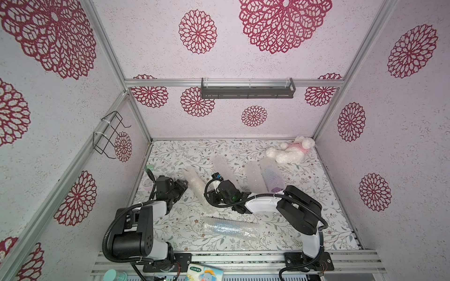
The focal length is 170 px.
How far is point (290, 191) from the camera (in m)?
0.538
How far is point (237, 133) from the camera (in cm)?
126.1
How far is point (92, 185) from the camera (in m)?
0.747
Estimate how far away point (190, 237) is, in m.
0.827
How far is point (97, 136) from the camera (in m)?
0.736
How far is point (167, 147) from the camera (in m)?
1.197
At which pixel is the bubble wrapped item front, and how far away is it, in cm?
(250, 230), 80.3 cm
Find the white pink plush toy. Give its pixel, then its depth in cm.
(290, 153), 101.0 cm
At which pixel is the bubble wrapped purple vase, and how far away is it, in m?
(273, 177), 0.930 m
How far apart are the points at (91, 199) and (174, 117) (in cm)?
63.6
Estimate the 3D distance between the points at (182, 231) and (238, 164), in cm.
50.3
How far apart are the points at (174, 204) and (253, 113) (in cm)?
73.3
